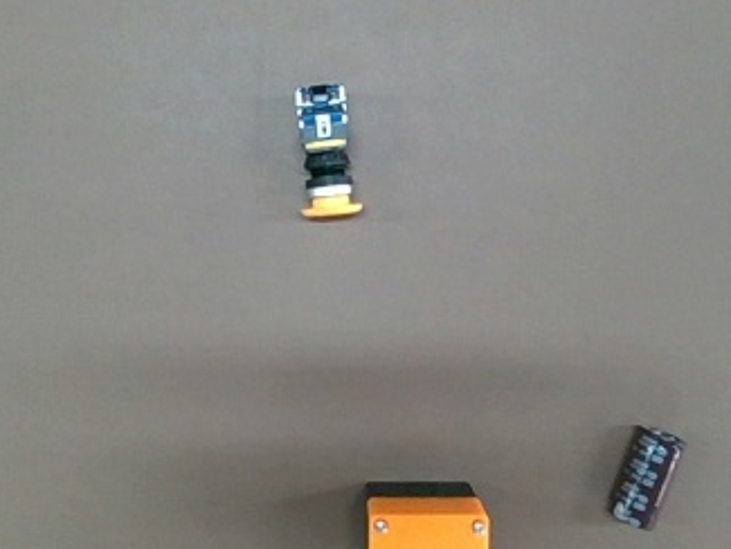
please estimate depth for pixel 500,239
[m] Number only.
0.576

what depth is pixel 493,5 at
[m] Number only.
0.561

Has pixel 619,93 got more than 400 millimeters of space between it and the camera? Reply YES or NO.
YES

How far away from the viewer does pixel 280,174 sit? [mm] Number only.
565

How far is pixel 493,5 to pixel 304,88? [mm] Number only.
136

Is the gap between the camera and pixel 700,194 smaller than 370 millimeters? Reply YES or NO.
NO

